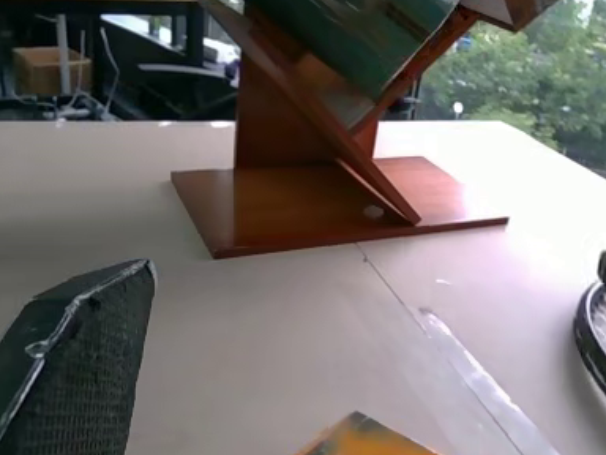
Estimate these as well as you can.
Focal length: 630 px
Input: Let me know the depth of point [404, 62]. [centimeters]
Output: 36.5 cm
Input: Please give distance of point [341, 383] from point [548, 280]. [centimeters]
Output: 19.9 cm
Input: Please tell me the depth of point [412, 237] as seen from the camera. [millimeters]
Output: 507 mm
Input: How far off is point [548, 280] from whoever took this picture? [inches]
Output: 17.9 in
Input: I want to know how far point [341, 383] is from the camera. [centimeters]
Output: 34.6 cm
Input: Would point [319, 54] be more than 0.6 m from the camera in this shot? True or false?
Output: False
